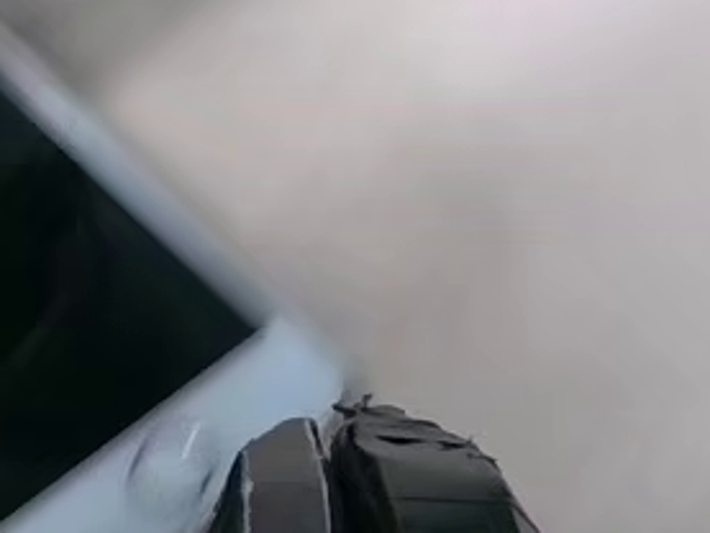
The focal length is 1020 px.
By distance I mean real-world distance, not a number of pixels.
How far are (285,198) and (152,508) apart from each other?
0.06 meters

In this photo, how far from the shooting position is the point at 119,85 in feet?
0.60

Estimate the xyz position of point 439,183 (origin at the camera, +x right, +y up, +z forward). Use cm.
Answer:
(1.4, 1.4, 18.0)

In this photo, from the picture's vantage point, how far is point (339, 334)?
0.520 feet

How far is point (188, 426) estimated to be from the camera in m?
0.14

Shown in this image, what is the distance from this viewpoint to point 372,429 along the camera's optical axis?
81mm

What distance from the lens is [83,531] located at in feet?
0.41

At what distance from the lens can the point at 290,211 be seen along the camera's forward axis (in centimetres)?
17.1

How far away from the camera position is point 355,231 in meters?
0.17

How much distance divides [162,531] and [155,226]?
4.9 cm

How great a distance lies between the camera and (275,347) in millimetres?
145

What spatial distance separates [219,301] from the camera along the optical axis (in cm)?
14.8

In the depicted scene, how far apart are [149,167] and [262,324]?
0.04 m

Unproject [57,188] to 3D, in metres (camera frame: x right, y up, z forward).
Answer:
(-0.046, 0.012, 0.154)

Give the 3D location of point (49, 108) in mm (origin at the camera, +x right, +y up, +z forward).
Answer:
(-50, 26, 165)
